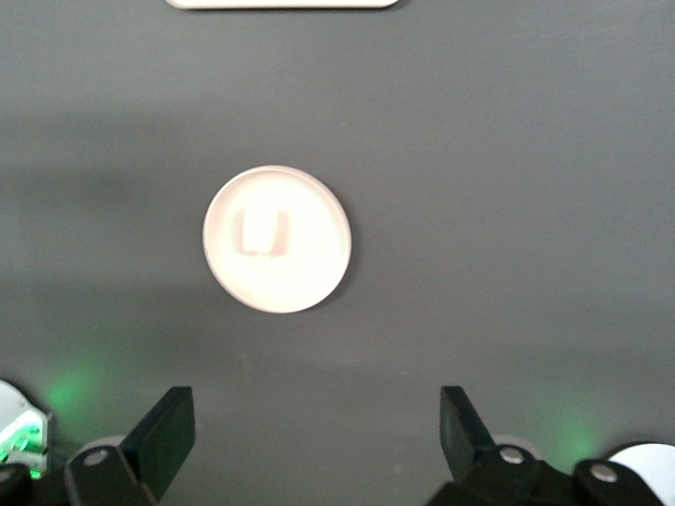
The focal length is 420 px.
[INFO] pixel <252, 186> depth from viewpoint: 21.9 inches
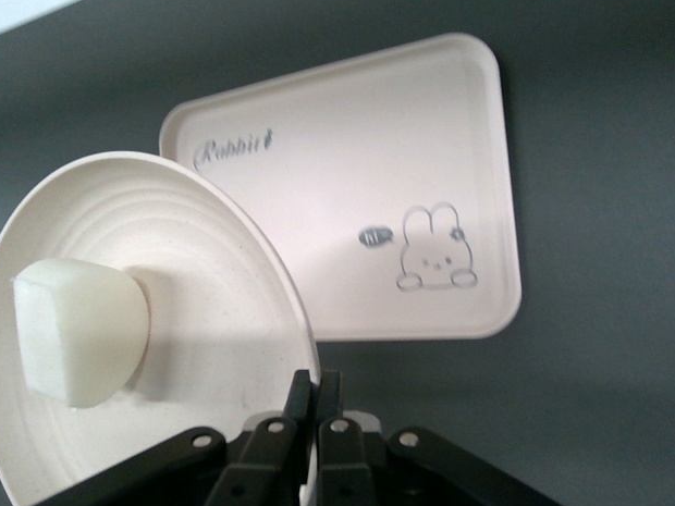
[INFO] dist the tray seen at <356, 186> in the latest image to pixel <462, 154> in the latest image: 3.3 inches
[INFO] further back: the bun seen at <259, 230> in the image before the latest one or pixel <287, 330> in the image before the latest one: pixel <287, 330> in the image before the latest one
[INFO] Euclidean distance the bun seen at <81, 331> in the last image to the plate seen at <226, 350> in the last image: 2.2 inches
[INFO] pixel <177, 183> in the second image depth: 6.9 inches
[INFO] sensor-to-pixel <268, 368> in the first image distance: 25.0 inches
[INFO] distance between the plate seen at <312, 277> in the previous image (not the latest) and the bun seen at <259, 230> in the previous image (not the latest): 3.9 inches
